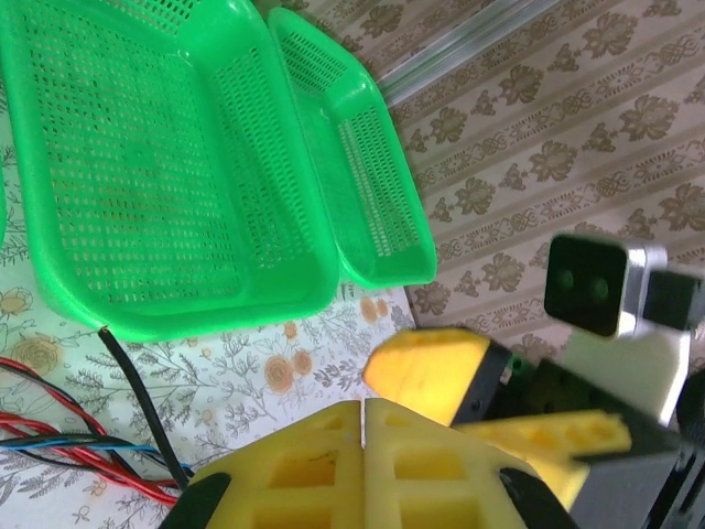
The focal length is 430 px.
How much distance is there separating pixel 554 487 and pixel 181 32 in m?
0.539

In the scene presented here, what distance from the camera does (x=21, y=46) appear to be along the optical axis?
0.805 ft

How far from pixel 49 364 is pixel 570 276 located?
12.72 inches

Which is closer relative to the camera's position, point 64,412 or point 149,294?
point 64,412

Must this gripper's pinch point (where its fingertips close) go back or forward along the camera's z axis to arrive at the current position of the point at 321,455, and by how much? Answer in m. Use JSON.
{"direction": "back", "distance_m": 0.022}

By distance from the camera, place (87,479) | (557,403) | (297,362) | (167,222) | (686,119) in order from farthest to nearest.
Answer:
(686,119), (297,362), (167,222), (87,479), (557,403)

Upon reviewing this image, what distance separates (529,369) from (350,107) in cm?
60.3

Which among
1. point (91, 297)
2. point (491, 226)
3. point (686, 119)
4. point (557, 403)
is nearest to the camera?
point (557, 403)

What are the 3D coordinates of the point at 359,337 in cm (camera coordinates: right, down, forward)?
(0.5, 10.0, 59.3)

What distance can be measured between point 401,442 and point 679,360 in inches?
5.82

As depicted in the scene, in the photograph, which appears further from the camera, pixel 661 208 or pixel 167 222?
pixel 661 208

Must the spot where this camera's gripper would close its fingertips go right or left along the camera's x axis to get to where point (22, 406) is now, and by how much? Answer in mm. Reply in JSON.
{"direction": "left", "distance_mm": 212}

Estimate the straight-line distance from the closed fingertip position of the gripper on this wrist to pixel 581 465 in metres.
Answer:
0.066

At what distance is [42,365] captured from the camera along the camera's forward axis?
284mm

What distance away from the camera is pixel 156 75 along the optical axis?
1.470ft

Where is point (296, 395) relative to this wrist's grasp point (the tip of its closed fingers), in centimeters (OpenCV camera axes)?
(-6.6, 10.5, 36.7)

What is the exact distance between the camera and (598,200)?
0.644m

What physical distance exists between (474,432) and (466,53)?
2.497 feet

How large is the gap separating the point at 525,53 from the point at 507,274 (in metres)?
0.366

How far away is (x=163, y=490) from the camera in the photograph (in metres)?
0.312

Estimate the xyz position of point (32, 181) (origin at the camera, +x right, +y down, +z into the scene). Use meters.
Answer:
(-0.171, -0.044, 0.224)

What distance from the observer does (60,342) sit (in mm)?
297

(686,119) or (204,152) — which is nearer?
(204,152)

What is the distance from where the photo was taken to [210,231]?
1.427 feet

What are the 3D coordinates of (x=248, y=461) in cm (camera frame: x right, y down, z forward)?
(-1.7, 3.1, 6.8)

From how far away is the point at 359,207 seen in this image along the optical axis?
0.705m

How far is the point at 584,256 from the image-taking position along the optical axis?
7.08 inches
